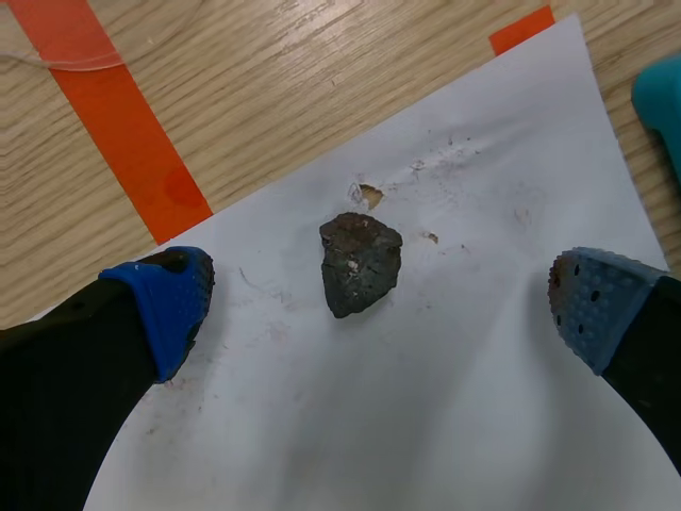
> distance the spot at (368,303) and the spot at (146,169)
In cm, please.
7.8 cm
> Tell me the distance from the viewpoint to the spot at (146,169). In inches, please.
5.0 in
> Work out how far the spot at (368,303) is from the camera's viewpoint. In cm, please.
11.7 cm
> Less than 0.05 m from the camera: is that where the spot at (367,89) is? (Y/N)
N
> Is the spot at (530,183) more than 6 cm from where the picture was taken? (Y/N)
Y
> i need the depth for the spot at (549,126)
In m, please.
0.123 m
